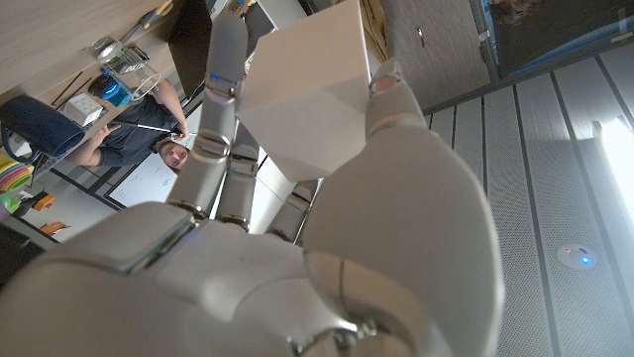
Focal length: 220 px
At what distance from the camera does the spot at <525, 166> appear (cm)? 130.0 cm
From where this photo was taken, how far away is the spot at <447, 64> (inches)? 70.4 in
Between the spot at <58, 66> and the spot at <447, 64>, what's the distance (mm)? 2201 mm
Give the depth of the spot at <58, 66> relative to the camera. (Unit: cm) 45.1 cm
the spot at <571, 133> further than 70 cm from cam Yes
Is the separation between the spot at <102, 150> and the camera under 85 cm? No
